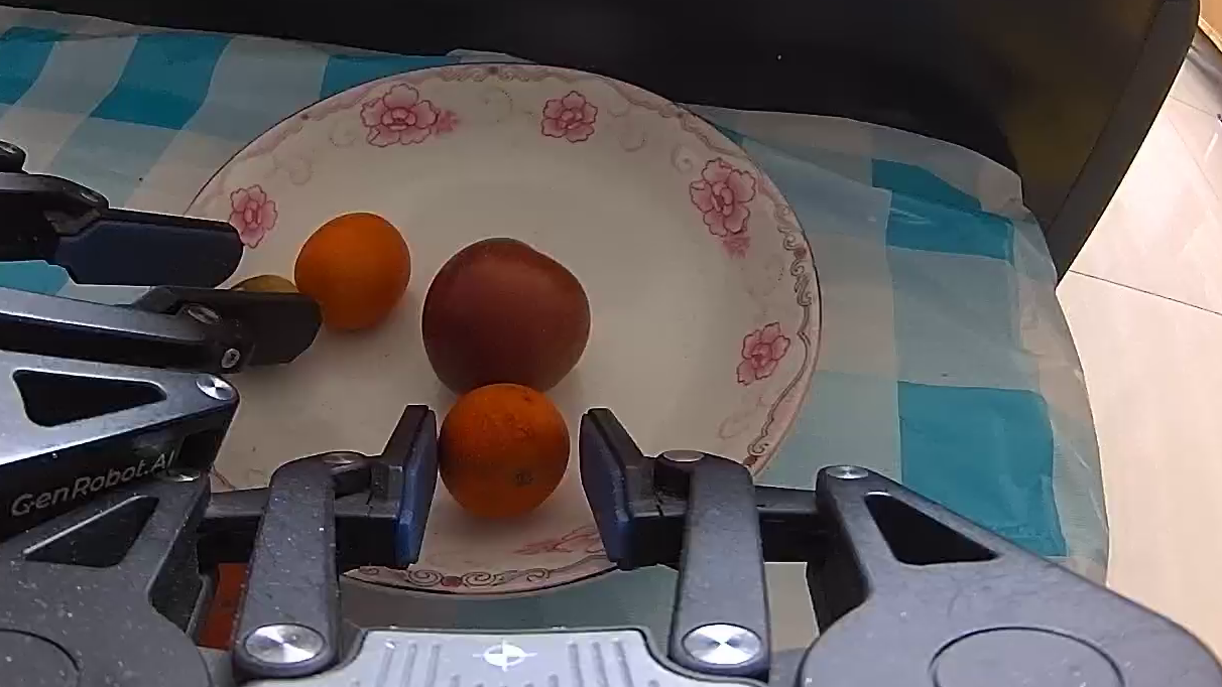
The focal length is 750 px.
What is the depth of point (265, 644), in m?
0.057
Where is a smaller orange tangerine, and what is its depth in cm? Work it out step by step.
Pixel: (502, 448)
Opposite edges: (505, 383), (505, 519)
Apparent size = 519 - 383 = 136 px
Physical size ≈ 3.0 cm
Depth = focal length × physical size / apparent size = 750 × 3.0 / 136 = 16.5 cm
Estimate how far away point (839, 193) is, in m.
0.240
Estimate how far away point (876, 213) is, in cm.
23.5
